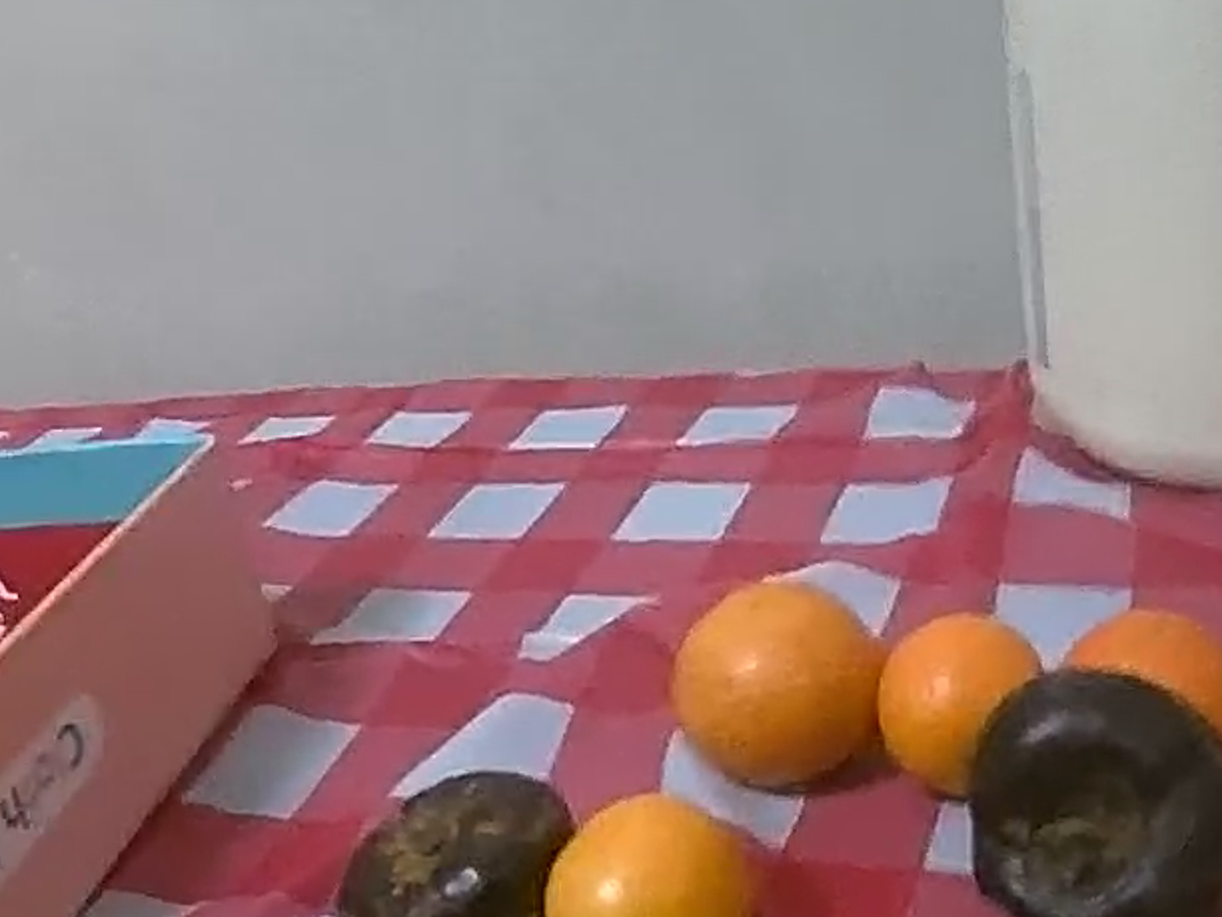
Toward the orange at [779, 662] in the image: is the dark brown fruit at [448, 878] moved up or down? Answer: up
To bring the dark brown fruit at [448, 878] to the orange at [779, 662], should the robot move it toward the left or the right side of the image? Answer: right
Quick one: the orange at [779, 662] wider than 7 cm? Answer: no
